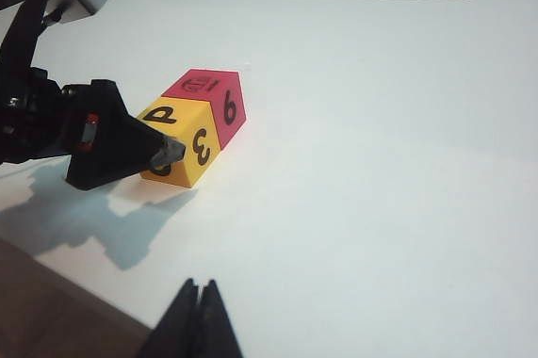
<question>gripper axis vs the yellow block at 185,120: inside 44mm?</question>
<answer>Nope</answer>
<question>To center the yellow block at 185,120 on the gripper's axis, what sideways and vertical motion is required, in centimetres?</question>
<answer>It's 3.9cm left and 8.1cm down in the gripper's frame.</answer>
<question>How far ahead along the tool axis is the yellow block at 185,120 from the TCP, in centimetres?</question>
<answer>Still 21.7cm.</answer>
